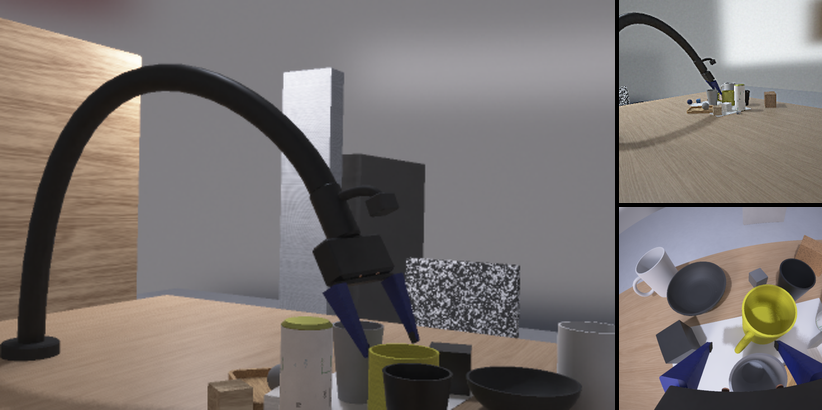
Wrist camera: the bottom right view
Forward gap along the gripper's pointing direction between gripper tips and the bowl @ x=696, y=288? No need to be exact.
13 cm
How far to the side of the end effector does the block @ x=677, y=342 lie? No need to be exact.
Left 11 cm
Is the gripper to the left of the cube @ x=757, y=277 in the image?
Yes
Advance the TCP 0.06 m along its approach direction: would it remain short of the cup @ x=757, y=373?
No
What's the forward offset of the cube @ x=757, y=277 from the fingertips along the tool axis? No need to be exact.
11 cm
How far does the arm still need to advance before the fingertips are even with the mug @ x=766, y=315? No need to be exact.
9 cm
